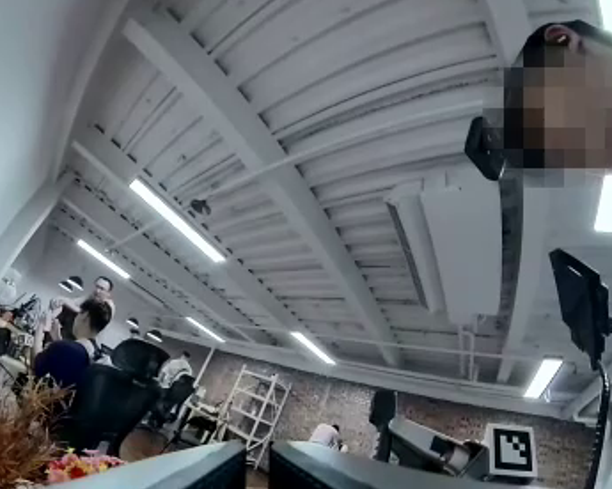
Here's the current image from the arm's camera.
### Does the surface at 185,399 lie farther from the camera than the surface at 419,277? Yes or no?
Yes.

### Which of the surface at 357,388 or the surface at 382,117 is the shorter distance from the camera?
The surface at 382,117.

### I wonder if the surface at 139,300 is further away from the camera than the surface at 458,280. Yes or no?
Yes.

